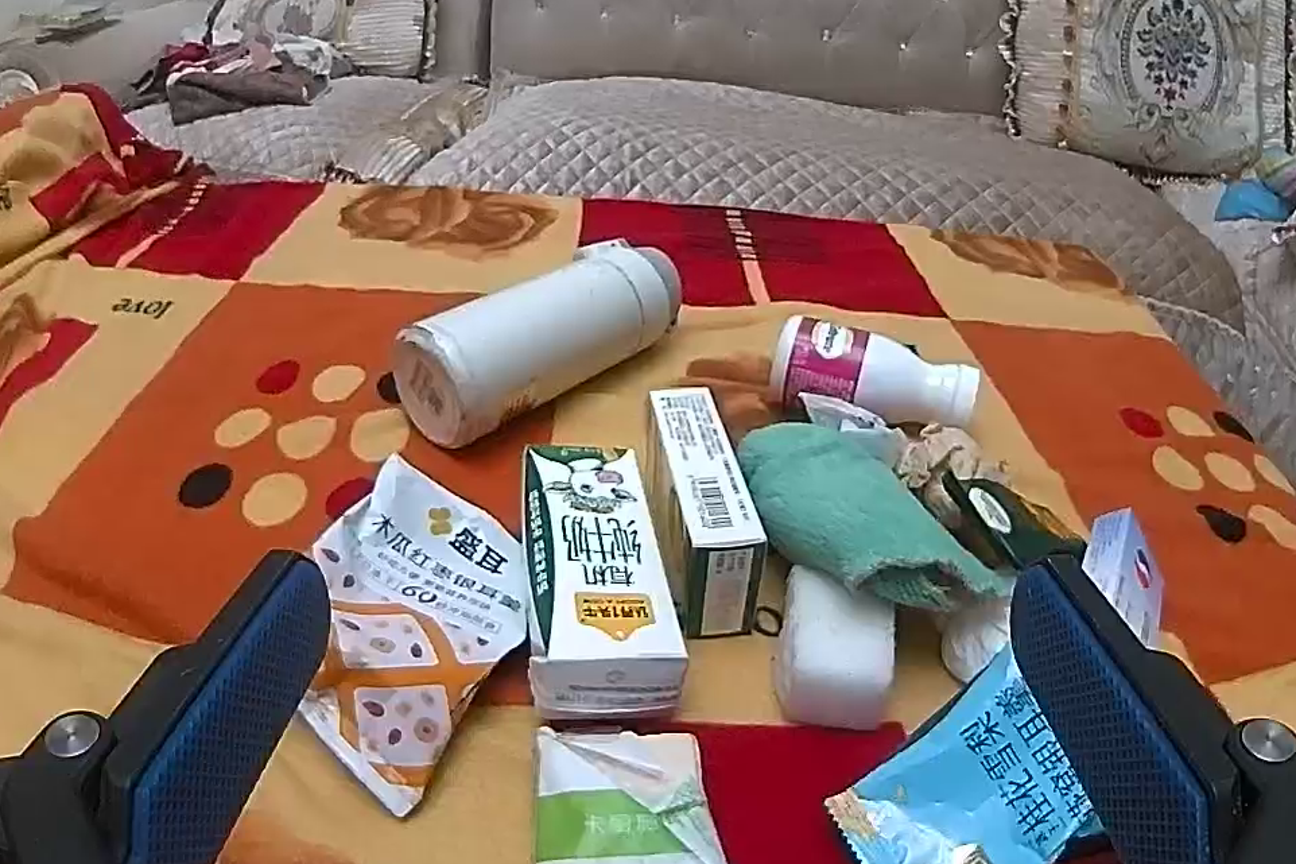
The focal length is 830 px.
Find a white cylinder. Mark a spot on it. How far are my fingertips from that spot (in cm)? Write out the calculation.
Where the fingertips would meet: pixel (669, 555), depth ≈ 13.1 cm
White cylinder: pixel (497, 355), depth ≈ 38.7 cm
Forward = object depth − fingertip depth = 38.7 − 13.1 = 25.6 cm
Right of the fingertips ≈ -8.2 cm
Down from the fingertips ≈ -2.7 cm
Straight-line distance = √(forward² + right² + down²) = √(25.6² + (-8.2)² + (-2.7)²) = 27.0 cm
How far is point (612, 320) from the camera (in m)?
0.443
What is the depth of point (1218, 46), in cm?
136.3
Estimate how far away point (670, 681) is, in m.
0.259
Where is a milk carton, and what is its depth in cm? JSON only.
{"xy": [610, 653], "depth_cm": 25.1}
